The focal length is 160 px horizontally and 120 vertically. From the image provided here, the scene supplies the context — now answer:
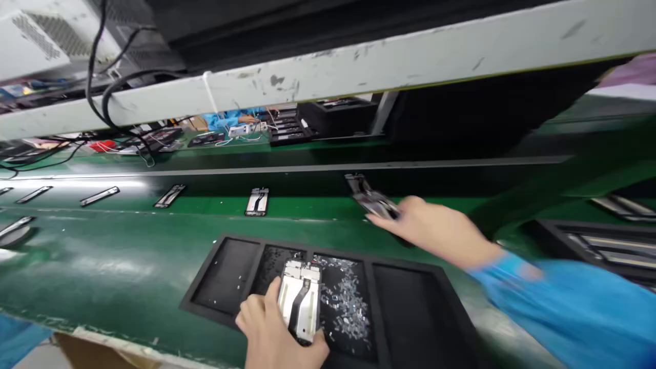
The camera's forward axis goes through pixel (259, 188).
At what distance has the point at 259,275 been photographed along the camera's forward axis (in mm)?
376

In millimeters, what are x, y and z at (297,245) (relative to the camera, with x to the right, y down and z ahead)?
(93, 189, 404)

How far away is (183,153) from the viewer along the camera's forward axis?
1.180 metres

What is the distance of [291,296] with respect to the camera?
30.2 cm

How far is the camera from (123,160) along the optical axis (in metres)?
1.264

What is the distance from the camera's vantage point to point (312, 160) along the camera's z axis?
1178mm

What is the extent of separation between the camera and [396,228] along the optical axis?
0.275 meters

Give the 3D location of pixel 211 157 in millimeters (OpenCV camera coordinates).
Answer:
(-348, -283, 1169)

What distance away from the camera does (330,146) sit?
3.096 feet

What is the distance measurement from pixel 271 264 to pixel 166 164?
1.204 m

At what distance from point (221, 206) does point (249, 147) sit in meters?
0.562

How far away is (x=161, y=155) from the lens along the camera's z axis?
114.4 cm

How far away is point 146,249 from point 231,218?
0.287m

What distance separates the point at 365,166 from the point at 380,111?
1.219 ft

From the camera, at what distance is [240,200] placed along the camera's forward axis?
2.100 ft

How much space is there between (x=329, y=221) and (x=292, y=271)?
217 mm

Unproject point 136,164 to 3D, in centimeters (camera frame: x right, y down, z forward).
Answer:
(-93.3, -22.7, 122.8)
